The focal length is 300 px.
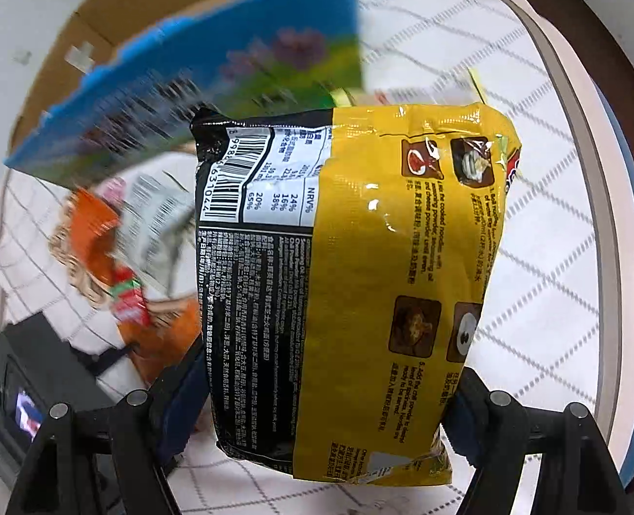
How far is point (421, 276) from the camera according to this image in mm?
71

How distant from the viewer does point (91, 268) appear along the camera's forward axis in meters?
0.244

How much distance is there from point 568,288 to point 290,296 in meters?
0.170

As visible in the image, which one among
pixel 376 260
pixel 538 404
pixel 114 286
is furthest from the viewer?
pixel 114 286

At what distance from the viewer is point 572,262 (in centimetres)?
13.5

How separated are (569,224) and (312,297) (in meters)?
0.172

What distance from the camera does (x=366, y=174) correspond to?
74 mm

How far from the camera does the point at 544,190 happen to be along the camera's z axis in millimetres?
144

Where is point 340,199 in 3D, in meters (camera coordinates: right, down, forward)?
(0.006, -0.014, 0.072)

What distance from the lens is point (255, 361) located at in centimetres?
8.1

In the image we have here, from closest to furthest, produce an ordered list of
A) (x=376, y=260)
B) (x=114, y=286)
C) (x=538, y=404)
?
1. (x=376, y=260)
2. (x=538, y=404)
3. (x=114, y=286)

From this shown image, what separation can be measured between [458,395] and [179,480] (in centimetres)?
26.5

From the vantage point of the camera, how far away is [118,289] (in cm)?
24.1

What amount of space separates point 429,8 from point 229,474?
43.1cm

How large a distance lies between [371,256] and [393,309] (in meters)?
0.015

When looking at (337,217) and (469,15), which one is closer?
(337,217)

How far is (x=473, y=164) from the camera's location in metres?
0.074

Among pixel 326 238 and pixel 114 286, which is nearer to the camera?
pixel 326 238

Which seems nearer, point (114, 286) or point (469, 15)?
point (469, 15)

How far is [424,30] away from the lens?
170 millimetres

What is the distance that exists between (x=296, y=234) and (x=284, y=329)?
1.01 inches

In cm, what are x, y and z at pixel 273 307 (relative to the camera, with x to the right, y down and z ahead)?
(-1.2, 1.3, 7.8)

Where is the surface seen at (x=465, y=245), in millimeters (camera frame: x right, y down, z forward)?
(38, -3, 70)
